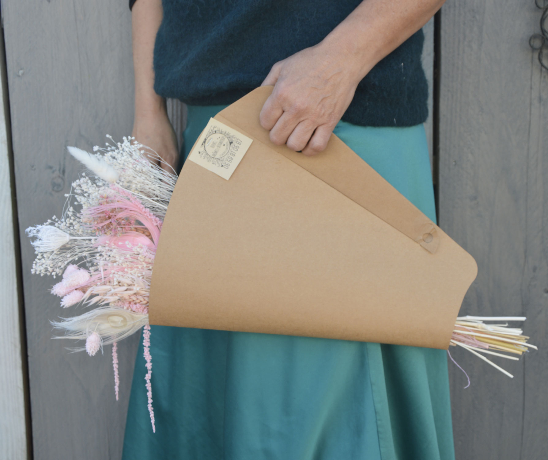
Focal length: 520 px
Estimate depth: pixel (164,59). About 70.7 cm.
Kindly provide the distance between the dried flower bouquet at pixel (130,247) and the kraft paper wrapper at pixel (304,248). About 20.3 cm.
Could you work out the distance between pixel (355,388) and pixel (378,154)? About 28.2 cm.
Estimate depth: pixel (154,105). About 79.2 cm.
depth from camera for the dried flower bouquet About 60.6 cm.
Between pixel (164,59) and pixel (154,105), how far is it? About 10.1 cm.
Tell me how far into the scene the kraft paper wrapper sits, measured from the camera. About 58.0 cm.
